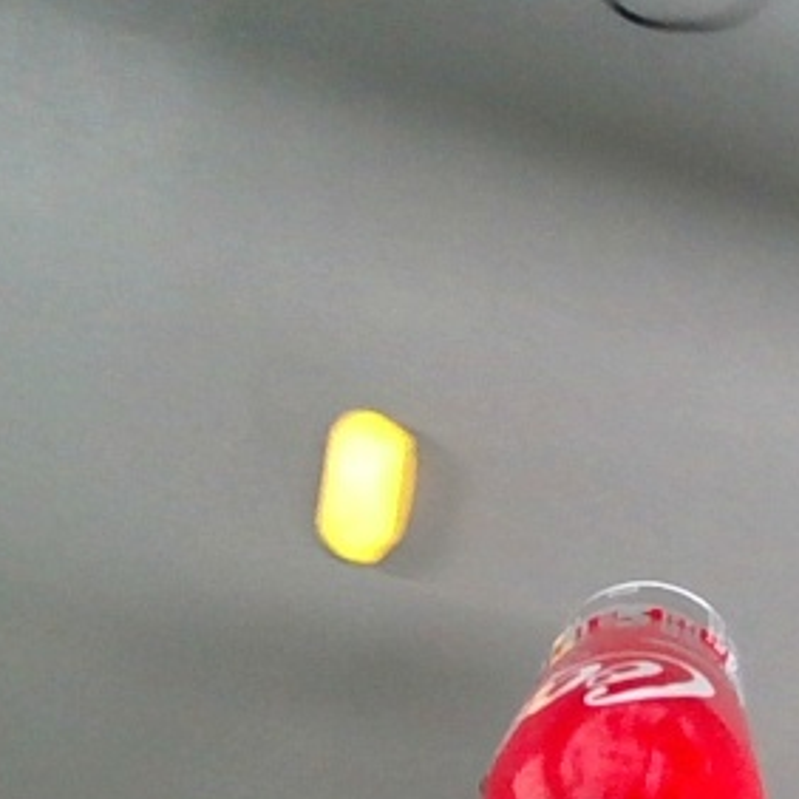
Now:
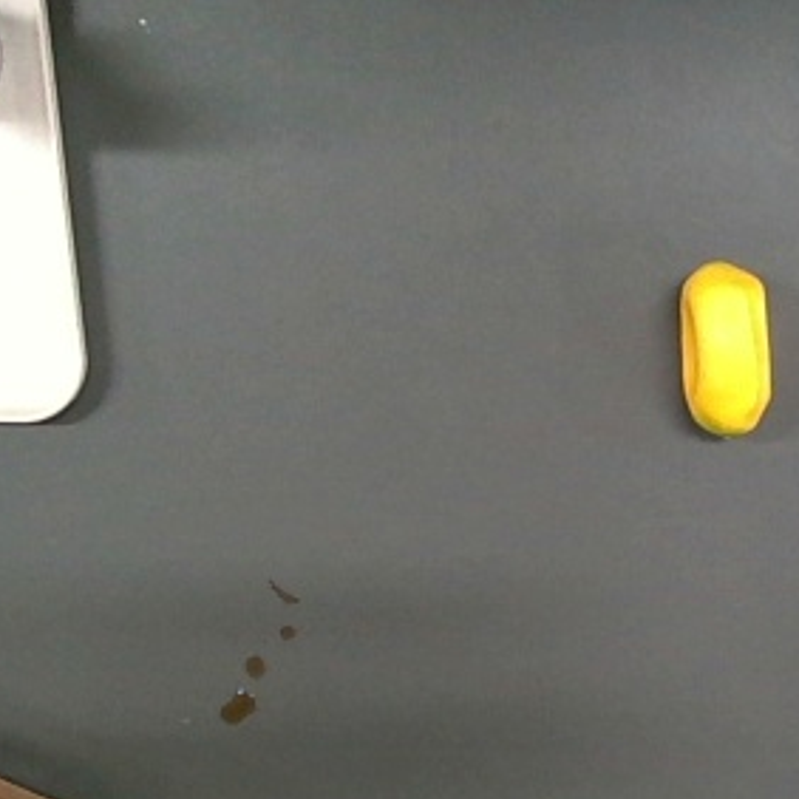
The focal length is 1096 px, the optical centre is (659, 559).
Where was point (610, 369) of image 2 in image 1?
[273, 476]
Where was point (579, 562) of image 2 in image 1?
[205, 637]
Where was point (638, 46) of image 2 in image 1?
[361, 215]
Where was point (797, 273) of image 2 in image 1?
[453, 438]
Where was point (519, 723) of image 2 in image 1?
[116, 770]
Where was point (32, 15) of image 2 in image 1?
out of view
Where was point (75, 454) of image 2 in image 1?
out of view
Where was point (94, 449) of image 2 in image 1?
out of view
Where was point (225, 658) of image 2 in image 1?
out of view
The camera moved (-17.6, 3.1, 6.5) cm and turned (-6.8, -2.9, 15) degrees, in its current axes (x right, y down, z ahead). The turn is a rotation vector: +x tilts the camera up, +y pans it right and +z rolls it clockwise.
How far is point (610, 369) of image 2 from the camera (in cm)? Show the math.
Same point in image 1: (273, 476)
Lens distortion: small
With the camera's turn undone = (273, 476) rotated by (6.8, 2.9, -15) degrees = (305, 443)
Disparity in x = 305 − 610 = -305 px
Pixels from centre = 305 − 659 = -354 px
Depth = (focal length × move right − pixels from centre × move ahead) ÷ disparity = (1096 × (-17.6) − (-354) × 6.5) ÷ (-305) = (-19289.6 − (-2301)) ÷ (-305) = -16988.6 ÷ (-305) = 55.7 cm
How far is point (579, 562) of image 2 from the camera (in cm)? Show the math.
Same point in image 1: (205, 637)
Lens distortion: small
With the camera's turn undone = (205, 637) rotated by (6.8, 2.9, -15) degrees = (289, 613)
Disparity in x = 289 − 579 = -290 px
Pixels from centre = 289 − 659 = -370 px
Depth = (focal length × move right − pixels from centre × move ahead) ÷ disparity = (1096 × (-17.6) − (-370) × 6.5) ÷ (-290) = (-19289.6 − (-2405)) ÷ (-290) = -16884.6 ÷ (-290) = 58.2 cm
